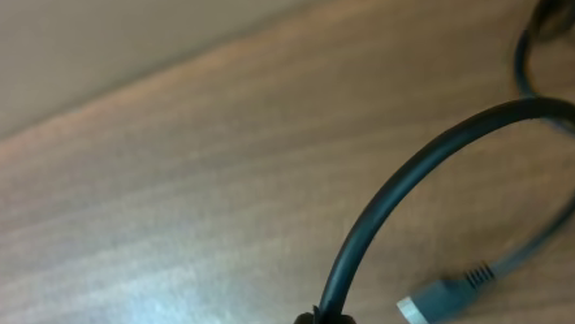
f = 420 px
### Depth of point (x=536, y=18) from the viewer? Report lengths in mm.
256

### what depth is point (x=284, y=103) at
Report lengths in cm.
31.1

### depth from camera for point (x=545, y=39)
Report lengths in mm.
250

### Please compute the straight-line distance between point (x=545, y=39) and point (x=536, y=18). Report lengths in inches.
0.6

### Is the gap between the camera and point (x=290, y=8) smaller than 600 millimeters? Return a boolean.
True

